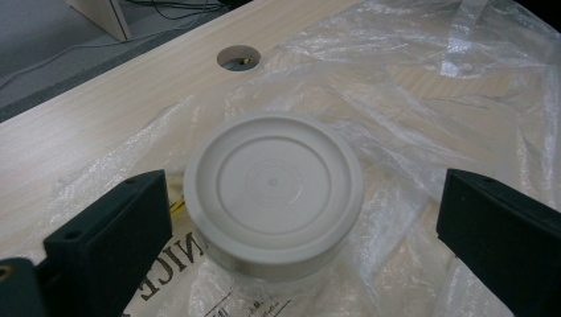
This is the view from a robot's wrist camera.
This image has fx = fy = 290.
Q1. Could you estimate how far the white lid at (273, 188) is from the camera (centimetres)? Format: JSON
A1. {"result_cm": 13.0}

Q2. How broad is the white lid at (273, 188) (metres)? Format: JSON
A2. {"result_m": 0.076}

